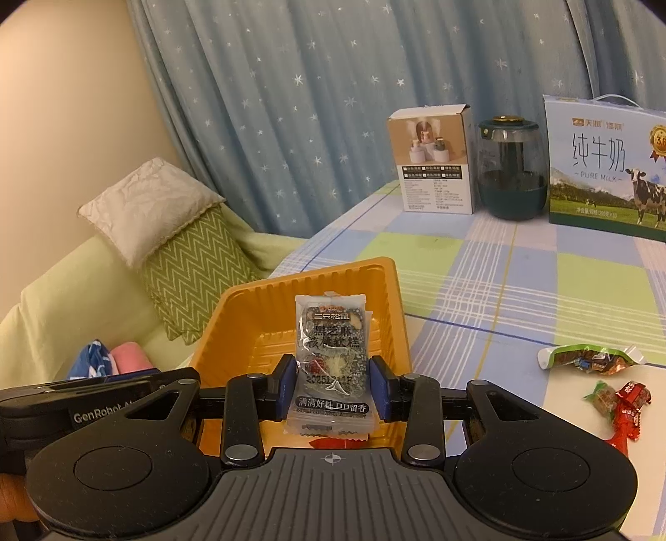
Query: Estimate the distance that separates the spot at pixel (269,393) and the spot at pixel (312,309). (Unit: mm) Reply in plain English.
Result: As the crow flies, the spot at pixel (269,393) to the spot at pixel (312,309) is 68 mm.
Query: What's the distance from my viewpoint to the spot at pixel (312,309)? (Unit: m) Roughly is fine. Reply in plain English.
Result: In this image, the depth of the spot at pixel (312,309) is roughly 0.16 m.
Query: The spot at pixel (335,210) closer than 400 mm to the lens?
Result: no
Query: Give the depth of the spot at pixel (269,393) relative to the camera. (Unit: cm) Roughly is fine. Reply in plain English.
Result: Seen from the camera, the spot at pixel (269,393) lies at a depth of 10 cm.
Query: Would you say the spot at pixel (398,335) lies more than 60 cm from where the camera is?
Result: no
